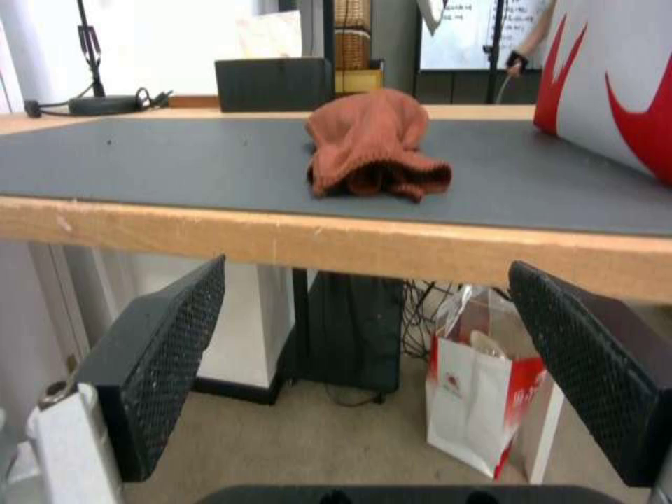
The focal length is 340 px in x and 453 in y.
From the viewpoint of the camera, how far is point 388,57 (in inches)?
97.65

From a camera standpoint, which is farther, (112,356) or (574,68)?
(574,68)

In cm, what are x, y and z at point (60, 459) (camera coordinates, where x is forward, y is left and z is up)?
(5.9, 4.7, -2.6)

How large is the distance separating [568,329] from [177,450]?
1219mm

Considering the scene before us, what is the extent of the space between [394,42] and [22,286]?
2.323 metres

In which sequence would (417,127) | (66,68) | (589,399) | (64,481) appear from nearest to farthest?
(64,481) < (589,399) < (417,127) < (66,68)

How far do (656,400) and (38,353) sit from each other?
1309 mm

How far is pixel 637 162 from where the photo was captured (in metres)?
0.266

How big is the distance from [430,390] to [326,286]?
0.671 meters

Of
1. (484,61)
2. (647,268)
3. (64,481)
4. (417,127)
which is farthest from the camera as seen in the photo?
(484,61)

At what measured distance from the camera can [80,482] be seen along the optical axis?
0.058m

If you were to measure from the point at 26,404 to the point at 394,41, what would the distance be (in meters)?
2.455

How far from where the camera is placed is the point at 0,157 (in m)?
0.372

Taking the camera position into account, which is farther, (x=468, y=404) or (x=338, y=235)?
(x=468, y=404)

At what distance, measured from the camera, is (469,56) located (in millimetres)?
2164

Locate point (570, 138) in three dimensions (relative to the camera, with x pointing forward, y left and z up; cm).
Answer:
(36.4, -25.3, 9.7)

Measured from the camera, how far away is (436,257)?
7.51 inches

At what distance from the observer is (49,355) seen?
3.303ft

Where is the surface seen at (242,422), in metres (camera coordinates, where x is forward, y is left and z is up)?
(1.145, 0.314, -0.413)

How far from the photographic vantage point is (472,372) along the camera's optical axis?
921 mm

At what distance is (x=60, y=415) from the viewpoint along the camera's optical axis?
0.202 feet

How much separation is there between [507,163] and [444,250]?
15.8 cm

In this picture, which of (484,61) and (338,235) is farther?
(484,61)
